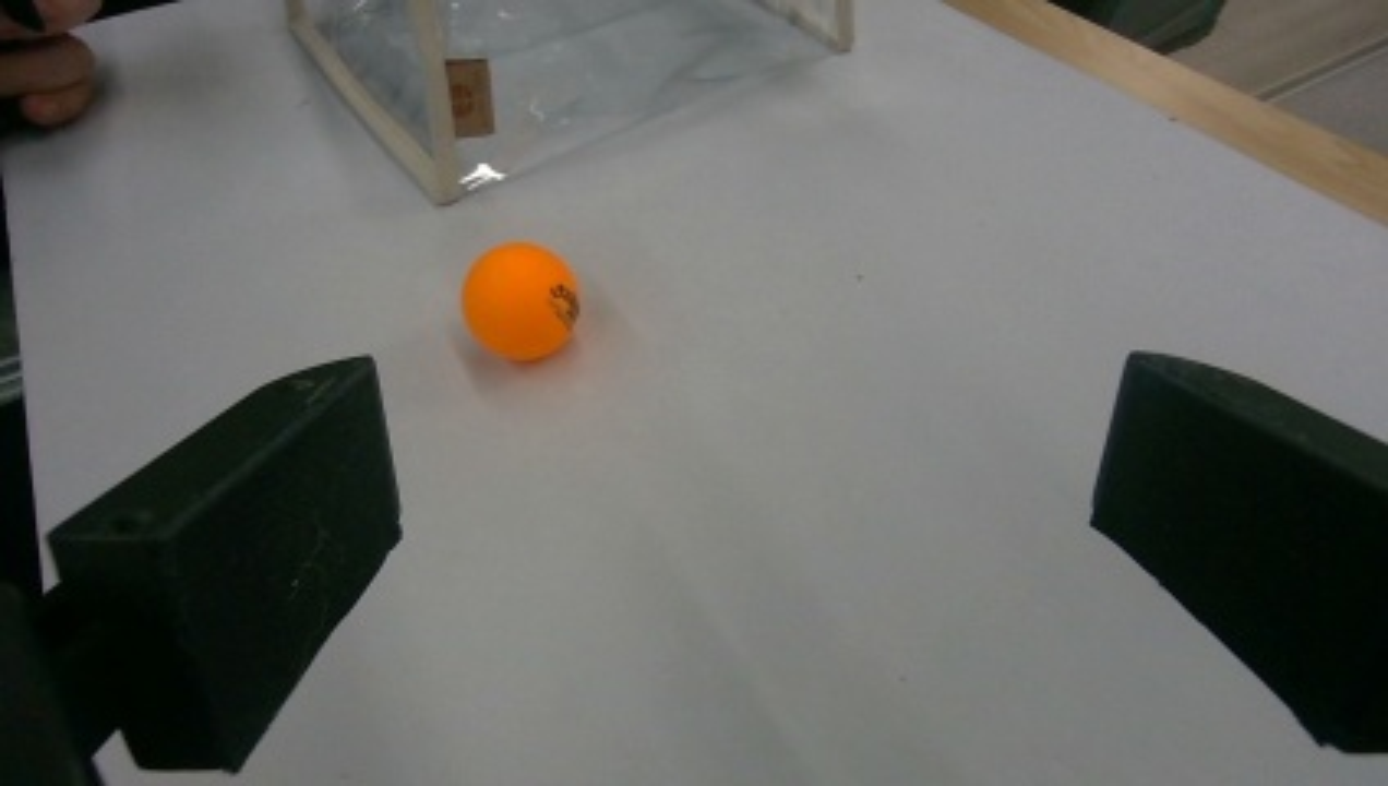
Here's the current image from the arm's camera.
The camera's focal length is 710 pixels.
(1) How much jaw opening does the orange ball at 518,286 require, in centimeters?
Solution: Roughly 3.8 cm.
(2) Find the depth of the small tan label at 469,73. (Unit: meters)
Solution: Roughly 0.284 m.
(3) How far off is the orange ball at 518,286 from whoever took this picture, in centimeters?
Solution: Roughly 23.2 cm.
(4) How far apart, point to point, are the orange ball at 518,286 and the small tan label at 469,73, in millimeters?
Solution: Roughly 112 mm.
